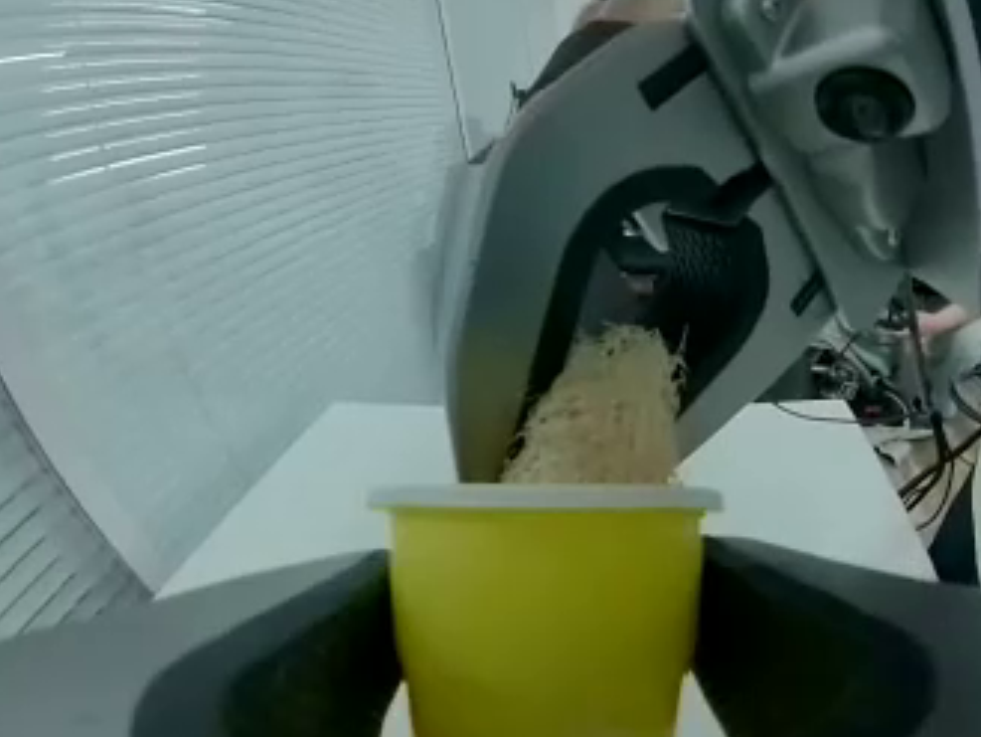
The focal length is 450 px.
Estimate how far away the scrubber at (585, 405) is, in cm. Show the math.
Real size ≈ 3.5 cm
Opposite edges: (534, 402), (679, 411)
Size in pixels = sqrt((679 - 534)^2 + (411 - 402)^2) = 145 px
Depth = focal length * real size / size in pixels = 450 * 3.5 / 145 = 10.9 cm
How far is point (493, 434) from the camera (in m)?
0.106
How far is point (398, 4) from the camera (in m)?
0.812
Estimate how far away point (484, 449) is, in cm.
10.6
